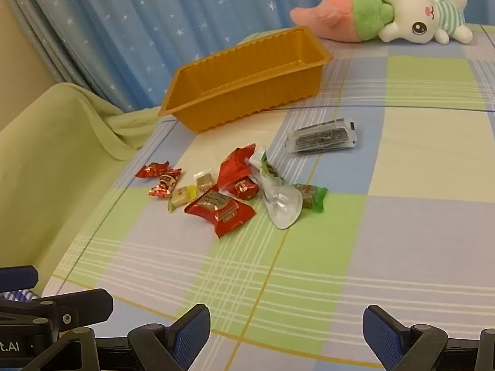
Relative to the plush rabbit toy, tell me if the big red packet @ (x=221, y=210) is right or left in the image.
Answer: left
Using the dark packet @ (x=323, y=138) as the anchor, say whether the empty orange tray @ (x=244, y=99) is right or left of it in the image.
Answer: left
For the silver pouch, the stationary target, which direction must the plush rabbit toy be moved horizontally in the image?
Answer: left
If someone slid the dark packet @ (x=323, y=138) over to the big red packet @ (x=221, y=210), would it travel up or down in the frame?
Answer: down
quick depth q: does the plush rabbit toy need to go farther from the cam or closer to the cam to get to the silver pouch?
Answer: closer
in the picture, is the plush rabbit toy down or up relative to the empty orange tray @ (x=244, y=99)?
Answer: up
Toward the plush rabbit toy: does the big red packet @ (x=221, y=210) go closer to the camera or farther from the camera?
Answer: farther
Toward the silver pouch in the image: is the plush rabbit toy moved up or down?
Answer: down
